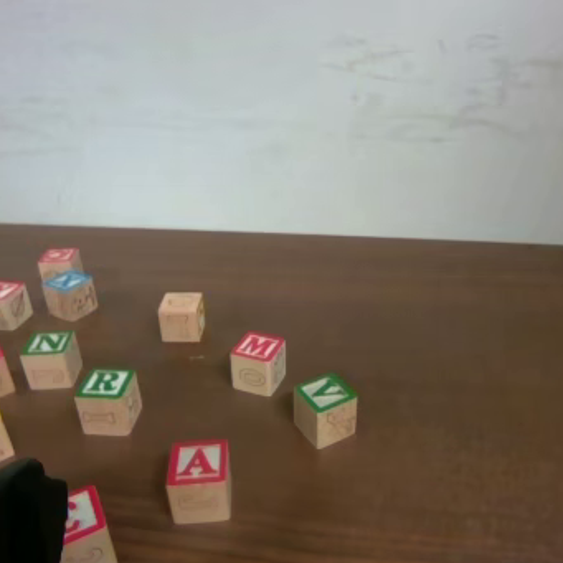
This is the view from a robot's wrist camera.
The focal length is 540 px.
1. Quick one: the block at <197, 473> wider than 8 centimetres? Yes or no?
No
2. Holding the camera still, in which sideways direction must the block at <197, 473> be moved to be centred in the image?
Right
